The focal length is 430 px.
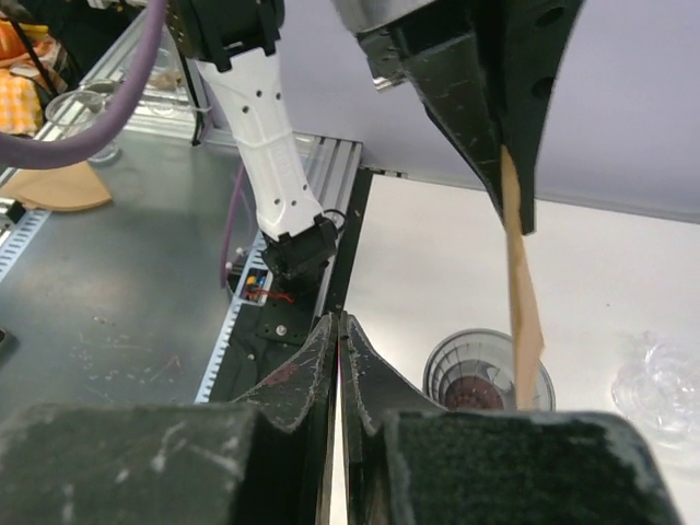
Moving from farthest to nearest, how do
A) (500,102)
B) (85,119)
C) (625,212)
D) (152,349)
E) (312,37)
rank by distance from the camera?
(85,119) > (625,212) > (312,37) > (152,349) > (500,102)

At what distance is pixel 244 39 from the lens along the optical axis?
369 mm

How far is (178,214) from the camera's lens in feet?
2.280

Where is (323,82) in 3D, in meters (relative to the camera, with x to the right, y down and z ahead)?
(-0.044, -0.305, 0.710)

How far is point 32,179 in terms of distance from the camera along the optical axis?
2.322 ft

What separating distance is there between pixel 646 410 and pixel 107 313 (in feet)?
2.395

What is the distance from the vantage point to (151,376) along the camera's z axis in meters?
0.548

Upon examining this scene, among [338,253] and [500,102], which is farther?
[338,253]

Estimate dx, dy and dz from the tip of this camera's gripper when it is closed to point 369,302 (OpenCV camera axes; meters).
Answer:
(0.031, 0.032, 0.473)

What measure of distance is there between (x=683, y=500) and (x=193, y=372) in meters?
0.605

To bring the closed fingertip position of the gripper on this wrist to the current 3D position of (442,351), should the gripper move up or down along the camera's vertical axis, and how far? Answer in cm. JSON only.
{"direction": "down", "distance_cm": 5.3}

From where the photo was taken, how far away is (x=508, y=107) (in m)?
0.148

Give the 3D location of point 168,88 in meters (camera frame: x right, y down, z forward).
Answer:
(-0.369, -0.363, 0.867)

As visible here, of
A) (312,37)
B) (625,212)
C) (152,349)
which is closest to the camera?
(152,349)

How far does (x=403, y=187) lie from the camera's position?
2.440 ft

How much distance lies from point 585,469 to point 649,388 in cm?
66.1

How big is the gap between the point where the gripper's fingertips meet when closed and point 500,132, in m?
0.093

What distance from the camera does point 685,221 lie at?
0.725 m

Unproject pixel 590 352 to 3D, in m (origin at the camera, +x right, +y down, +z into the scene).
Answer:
(0.330, 0.119, 0.584)

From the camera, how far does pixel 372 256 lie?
665 millimetres

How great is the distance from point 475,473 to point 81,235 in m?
0.769

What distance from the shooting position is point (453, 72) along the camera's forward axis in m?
0.130

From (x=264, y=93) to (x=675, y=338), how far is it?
0.634 meters

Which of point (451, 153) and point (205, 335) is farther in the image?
point (451, 153)

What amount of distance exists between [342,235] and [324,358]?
591mm

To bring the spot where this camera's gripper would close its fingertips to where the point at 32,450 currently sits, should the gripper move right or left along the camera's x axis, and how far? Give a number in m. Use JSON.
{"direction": "left", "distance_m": 0.020}

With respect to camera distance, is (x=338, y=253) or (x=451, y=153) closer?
(x=338, y=253)
